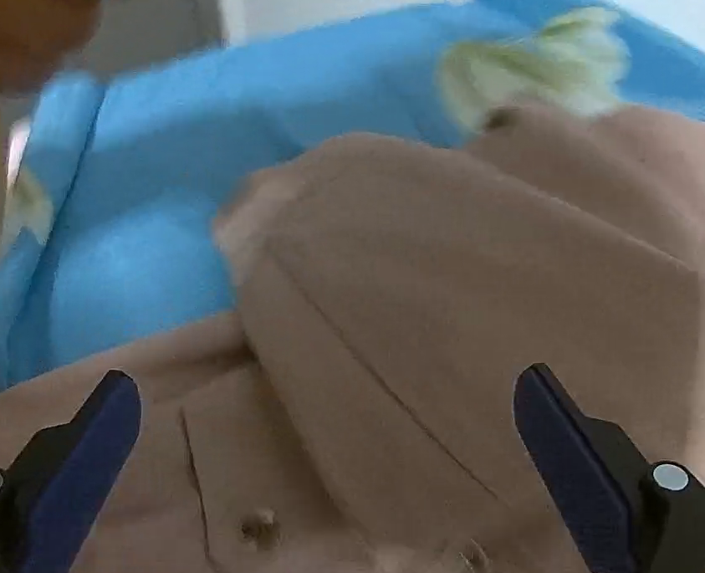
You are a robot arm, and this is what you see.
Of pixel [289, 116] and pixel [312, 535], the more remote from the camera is pixel [289, 116].
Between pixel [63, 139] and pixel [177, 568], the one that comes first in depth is pixel [177, 568].
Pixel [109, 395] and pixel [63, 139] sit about 29.7 cm from each other.
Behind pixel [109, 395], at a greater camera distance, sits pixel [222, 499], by 7.6 cm.
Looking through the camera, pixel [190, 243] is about 26.3 cm away.
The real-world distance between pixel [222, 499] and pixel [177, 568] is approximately 3.1 cm.
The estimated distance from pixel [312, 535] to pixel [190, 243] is 16.5 cm.
